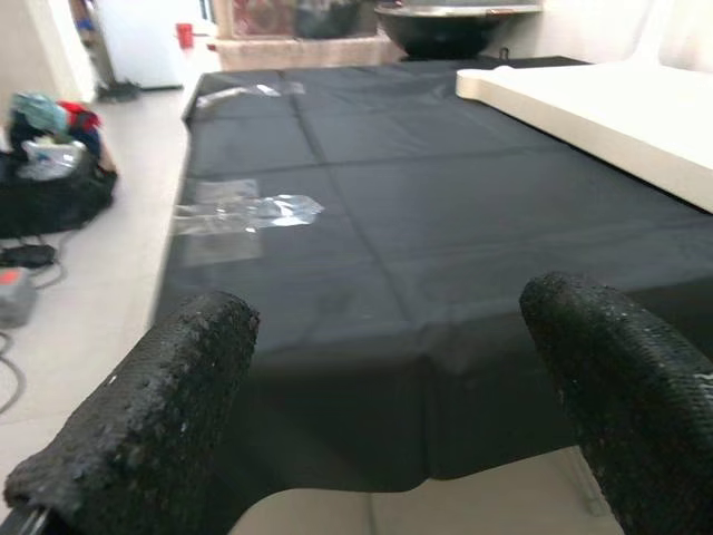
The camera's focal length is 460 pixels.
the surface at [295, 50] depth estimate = 136.9 centimeters
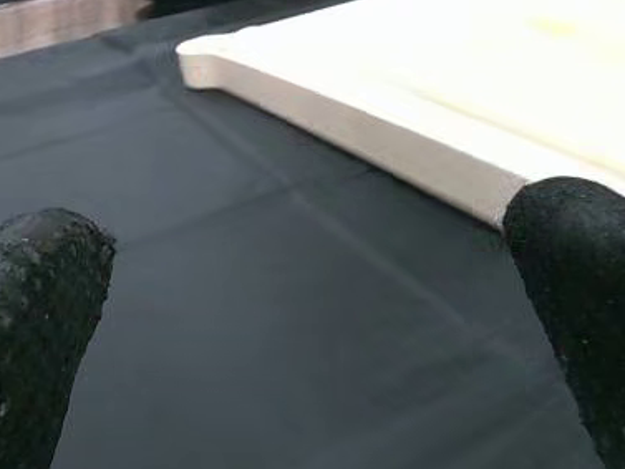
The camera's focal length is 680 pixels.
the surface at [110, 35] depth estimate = 81.2 centimeters
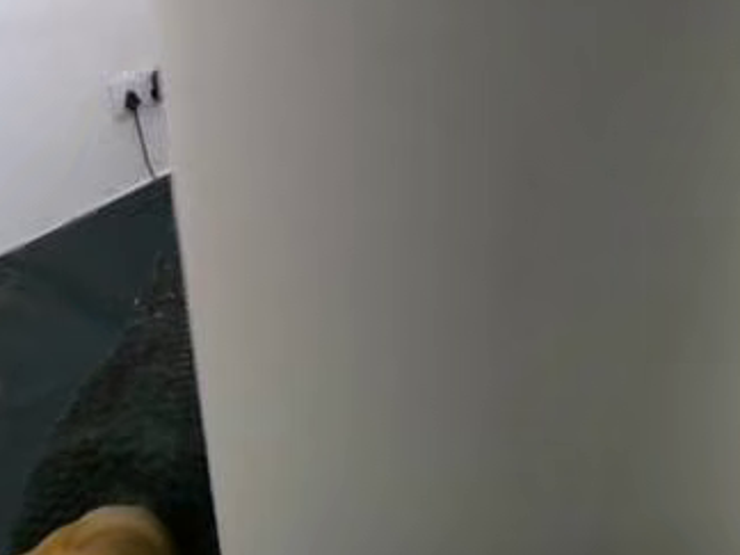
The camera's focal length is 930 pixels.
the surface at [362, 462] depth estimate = 6.2 centimeters
